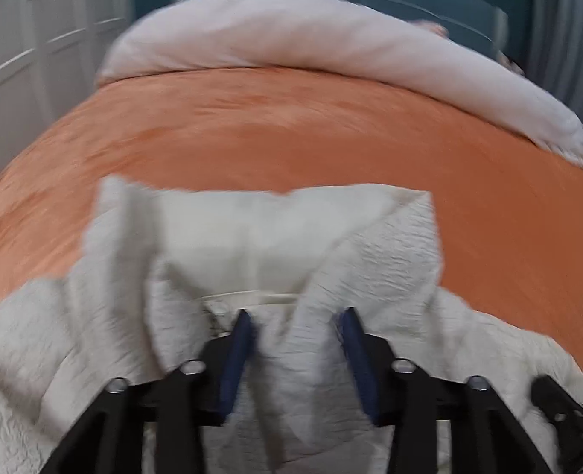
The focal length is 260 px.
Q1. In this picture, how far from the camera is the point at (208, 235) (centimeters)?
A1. 14.4

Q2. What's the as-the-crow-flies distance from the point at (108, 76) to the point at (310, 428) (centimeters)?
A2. 84.8

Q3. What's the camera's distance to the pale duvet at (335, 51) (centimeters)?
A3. 45.8

